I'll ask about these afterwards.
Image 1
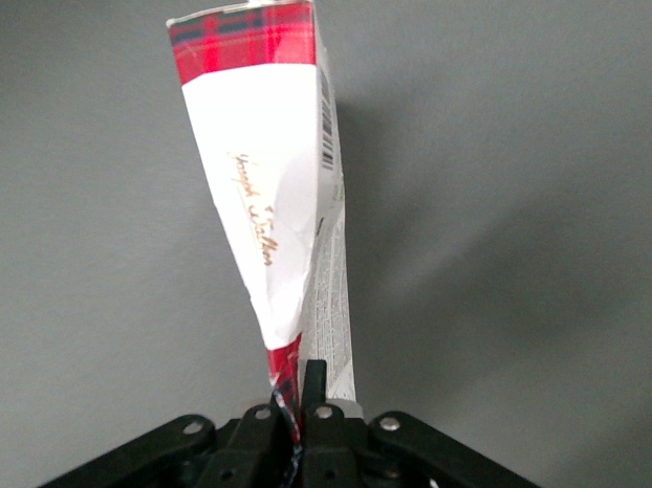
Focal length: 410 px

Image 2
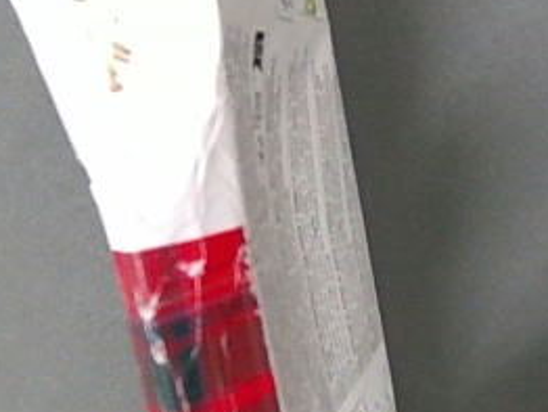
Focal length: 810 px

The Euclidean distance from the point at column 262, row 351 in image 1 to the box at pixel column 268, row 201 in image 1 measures seventeen centimetres.
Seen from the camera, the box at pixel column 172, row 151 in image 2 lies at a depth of twelve centimetres.
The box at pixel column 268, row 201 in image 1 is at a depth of twelve centimetres.
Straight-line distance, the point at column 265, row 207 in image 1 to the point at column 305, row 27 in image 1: five centimetres.
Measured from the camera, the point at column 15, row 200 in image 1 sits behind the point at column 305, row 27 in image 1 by fifteen centimetres.
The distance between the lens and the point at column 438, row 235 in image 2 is twenty-two centimetres.
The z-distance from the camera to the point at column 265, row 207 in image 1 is twelve centimetres.
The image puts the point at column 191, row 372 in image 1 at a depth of twenty-seven centimetres.
